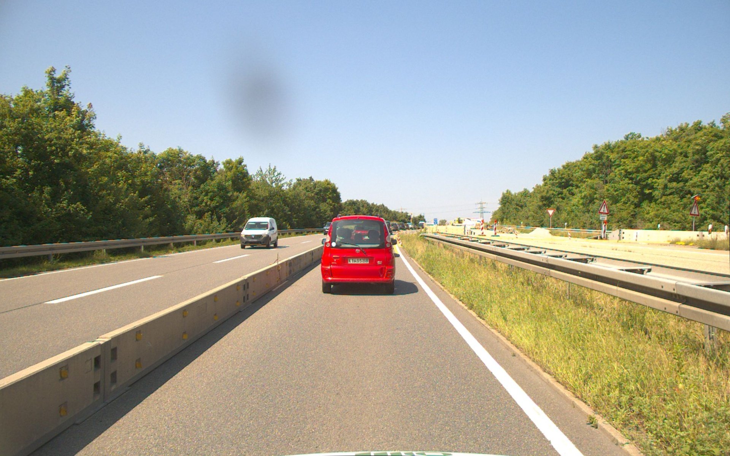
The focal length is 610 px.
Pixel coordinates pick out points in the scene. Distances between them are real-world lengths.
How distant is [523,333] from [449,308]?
3634mm

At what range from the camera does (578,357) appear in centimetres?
598

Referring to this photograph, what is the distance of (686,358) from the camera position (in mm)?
5016

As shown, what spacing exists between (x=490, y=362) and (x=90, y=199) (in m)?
25.0

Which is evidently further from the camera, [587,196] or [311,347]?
[587,196]

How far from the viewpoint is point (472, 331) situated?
875cm

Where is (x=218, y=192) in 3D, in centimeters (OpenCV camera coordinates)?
(-1330, -261, 5351)

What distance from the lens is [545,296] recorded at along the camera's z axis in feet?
30.7

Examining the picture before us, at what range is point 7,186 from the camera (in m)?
22.5

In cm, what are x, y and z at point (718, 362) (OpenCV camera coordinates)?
(282, 107, 498)

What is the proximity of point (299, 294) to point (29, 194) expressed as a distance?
53.7 ft

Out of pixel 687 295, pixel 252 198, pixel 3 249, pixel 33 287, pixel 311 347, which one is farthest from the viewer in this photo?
pixel 252 198

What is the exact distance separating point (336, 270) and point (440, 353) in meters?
5.97

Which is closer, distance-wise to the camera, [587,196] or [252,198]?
[252,198]

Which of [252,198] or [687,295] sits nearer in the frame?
[687,295]

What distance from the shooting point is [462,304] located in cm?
1152

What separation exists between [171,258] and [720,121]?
2184 inches

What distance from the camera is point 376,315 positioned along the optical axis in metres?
10.2

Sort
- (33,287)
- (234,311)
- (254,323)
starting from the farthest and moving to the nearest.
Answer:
(33,287)
(234,311)
(254,323)

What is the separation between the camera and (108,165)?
3526 cm

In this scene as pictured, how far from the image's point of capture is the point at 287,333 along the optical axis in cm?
855

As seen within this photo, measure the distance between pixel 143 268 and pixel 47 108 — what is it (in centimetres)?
995

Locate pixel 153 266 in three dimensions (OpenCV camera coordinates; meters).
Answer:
(-7.43, 1.38, 20.93)
